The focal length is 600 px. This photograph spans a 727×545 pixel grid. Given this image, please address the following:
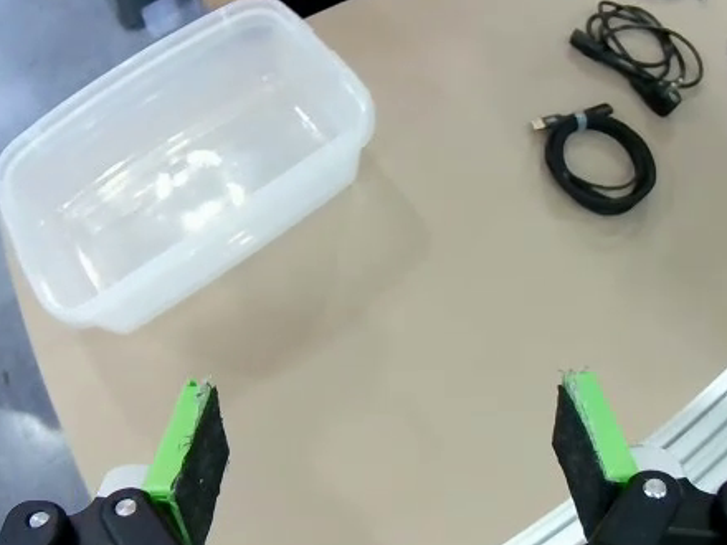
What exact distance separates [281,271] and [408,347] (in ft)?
0.460

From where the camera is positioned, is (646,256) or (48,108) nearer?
(646,256)

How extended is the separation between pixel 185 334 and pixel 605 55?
556 millimetres

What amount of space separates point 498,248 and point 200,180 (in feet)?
1.010

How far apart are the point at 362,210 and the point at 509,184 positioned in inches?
5.97

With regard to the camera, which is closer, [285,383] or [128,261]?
[285,383]

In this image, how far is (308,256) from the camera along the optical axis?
1.876ft

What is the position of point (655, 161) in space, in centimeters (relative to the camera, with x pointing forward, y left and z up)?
(59.4, -31.8, 11.9)

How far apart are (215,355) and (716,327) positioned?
487mm

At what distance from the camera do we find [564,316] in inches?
21.20

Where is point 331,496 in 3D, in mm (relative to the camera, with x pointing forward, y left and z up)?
(491, 29, -192)

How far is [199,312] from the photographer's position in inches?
21.88

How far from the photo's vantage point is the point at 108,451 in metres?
0.511

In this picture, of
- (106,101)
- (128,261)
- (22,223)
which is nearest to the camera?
(22,223)

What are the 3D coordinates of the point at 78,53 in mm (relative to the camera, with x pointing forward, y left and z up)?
(1844, 1009, 752)

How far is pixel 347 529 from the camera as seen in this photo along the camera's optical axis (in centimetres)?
48.1

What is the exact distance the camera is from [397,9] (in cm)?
68.6

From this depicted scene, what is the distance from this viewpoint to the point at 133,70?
0.527 meters

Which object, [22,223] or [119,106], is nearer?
[22,223]

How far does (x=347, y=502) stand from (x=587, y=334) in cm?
26.5

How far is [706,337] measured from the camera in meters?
0.521

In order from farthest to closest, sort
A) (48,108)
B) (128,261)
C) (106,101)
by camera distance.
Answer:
(48,108), (128,261), (106,101)

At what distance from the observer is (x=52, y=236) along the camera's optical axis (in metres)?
0.537
